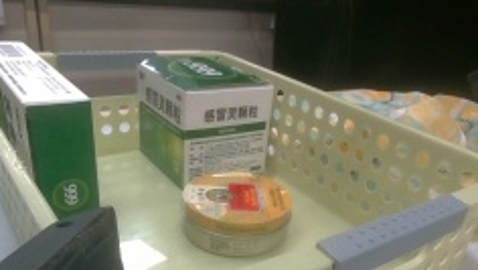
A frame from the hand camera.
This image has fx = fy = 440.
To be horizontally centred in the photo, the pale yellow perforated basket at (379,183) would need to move left.
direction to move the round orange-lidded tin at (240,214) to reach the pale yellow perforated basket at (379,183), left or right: right
